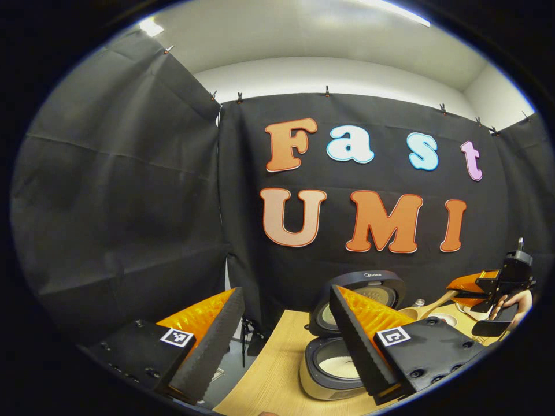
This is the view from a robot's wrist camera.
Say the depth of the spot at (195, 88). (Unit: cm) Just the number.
71.4
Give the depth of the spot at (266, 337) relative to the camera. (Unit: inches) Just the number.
39.7
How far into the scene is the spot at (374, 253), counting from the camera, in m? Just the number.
0.740
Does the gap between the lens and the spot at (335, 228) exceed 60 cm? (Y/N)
Y.
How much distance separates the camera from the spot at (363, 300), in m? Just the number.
0.112
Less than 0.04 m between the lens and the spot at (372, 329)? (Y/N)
N.
